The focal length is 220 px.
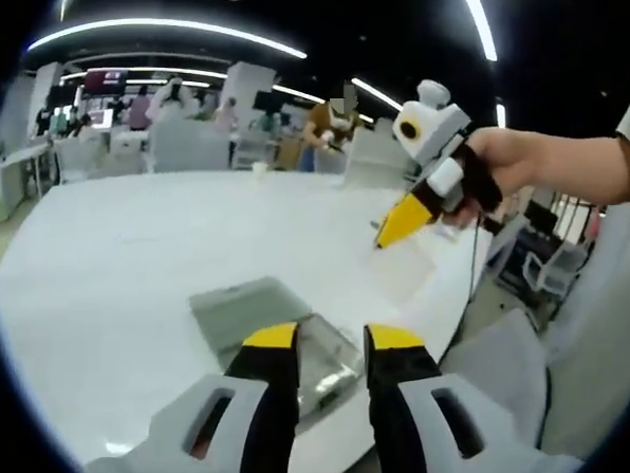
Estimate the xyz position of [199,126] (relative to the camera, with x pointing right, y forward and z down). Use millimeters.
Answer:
(-689, 1078, -631)

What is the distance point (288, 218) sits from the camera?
72.1 centimetres

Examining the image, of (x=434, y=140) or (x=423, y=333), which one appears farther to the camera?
(x=423, y=333)

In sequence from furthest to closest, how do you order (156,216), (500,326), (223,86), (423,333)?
1. (223,86)
2. (156,216)
3. (423,333)
4. (500,326)

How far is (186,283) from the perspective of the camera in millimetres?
364

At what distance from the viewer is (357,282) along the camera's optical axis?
496mm

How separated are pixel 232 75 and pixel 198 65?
3.203 feet

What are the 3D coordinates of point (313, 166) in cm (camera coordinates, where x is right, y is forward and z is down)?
(-1.5, 162.2, -51.8)

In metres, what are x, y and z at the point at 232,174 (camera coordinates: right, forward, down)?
(-0.429, 1.070, -0.315)

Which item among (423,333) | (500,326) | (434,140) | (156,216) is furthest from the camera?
(156,216)

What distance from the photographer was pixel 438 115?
177 millimetres

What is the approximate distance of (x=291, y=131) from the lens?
4658mm

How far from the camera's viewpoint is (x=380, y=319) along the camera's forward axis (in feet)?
1.306

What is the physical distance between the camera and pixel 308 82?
463.8 cm

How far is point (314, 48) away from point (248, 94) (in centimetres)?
185.9

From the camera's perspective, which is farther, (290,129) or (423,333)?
(290,129)

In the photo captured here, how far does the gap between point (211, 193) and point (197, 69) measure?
17.271 feet

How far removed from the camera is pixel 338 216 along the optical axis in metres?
0.852

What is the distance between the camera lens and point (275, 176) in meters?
1.207

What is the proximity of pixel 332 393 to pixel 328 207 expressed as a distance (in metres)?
0.756

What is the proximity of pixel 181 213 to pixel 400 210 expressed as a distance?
62.7 cm

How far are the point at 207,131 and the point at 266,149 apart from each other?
6.336ft

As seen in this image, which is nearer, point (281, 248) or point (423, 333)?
point (423, 333)
